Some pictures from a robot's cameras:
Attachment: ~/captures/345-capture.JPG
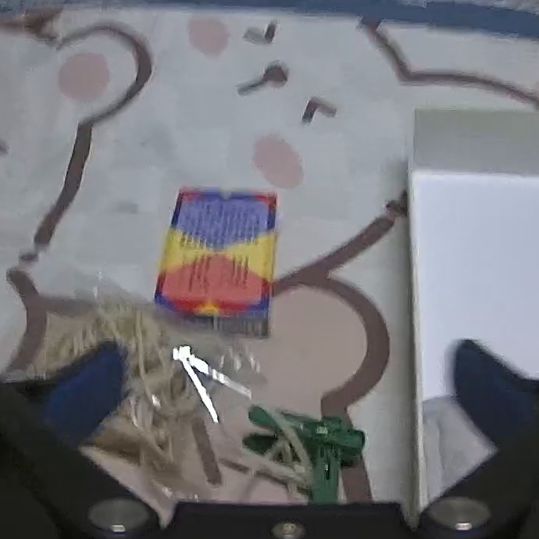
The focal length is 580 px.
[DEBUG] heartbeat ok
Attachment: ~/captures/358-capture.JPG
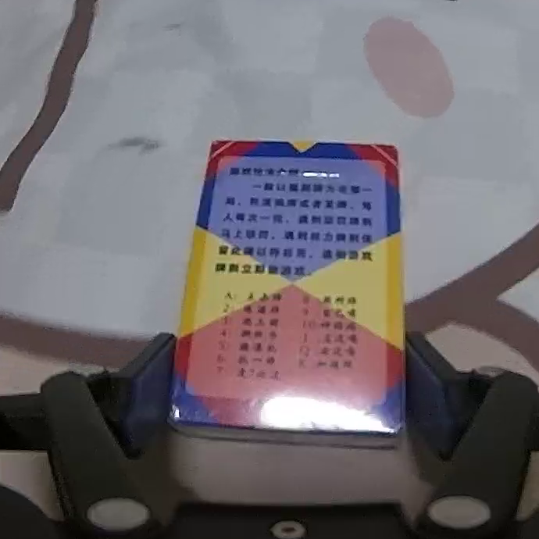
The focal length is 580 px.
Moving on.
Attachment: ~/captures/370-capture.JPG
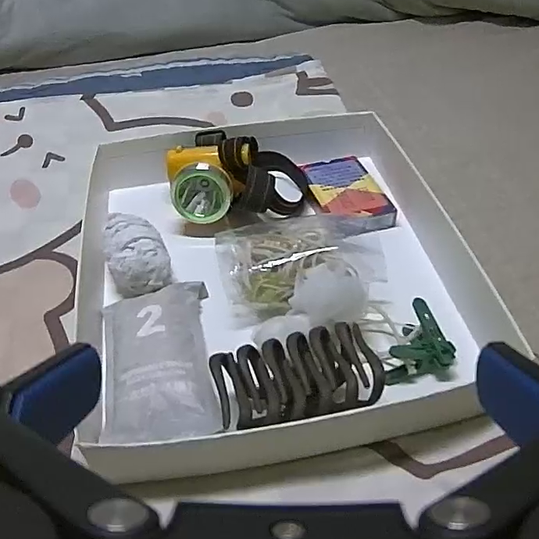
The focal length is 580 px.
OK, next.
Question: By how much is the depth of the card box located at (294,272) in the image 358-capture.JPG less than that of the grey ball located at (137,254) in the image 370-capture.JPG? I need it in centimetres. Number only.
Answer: 27.6

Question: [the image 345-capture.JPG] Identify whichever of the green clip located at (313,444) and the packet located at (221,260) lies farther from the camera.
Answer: packet

